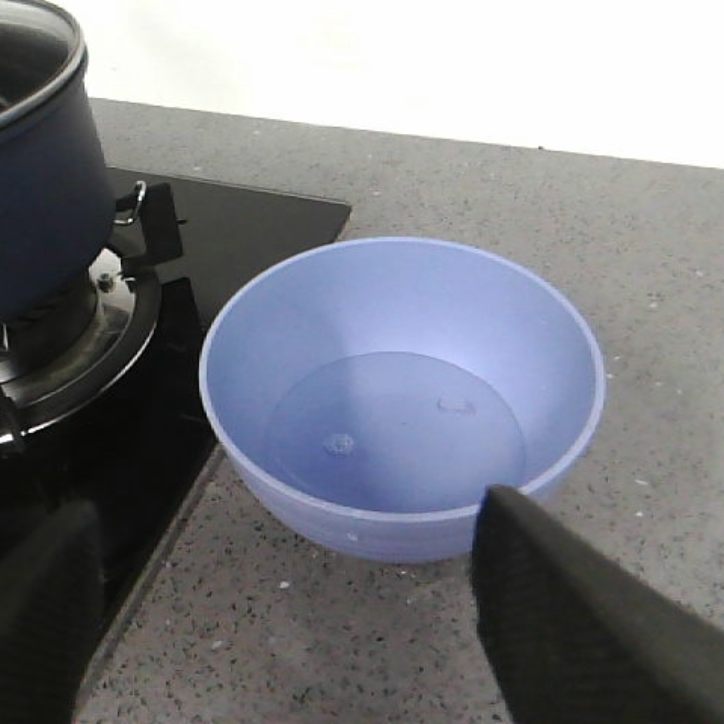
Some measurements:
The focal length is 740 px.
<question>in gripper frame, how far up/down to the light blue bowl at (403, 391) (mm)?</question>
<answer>66 down</answer>
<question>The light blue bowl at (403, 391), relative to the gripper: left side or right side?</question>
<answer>right</answer>
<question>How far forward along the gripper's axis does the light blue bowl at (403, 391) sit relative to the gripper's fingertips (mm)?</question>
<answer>208</answer>
